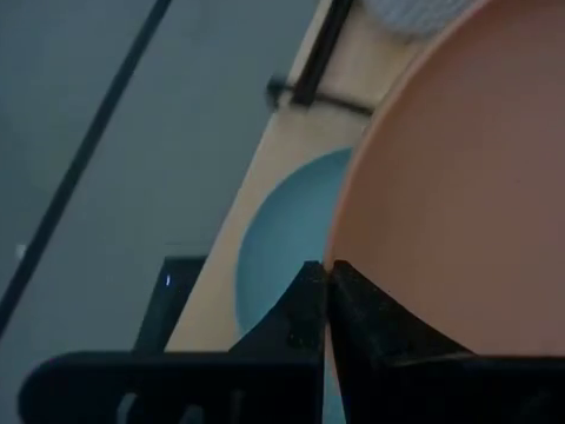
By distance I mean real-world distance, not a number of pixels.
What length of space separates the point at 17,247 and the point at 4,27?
2.967ft

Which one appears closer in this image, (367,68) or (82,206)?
(367,68)

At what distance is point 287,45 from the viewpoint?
4.400ft

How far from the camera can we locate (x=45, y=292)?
1255mm

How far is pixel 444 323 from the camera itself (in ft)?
0.42

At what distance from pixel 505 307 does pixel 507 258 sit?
0.02 m

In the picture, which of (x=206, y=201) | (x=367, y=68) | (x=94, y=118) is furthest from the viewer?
(x=94, y=118)

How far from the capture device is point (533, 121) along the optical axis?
11.9cm

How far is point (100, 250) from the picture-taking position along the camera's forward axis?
126.1 centimetres

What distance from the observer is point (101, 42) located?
145.3cm

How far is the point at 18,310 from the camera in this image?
4.116ft

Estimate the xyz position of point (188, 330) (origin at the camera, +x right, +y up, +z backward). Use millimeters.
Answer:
(-75, -95, -308)

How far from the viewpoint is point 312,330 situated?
0.07 m

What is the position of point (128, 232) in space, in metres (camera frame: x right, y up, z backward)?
(-0.500, -0.068, -1.259)

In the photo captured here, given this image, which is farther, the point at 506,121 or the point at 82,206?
the point at 82,206

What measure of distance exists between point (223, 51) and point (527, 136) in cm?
140.6

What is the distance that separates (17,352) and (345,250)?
1467 millimetres

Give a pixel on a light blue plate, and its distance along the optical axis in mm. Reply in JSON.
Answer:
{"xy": [284, 254], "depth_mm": 294}
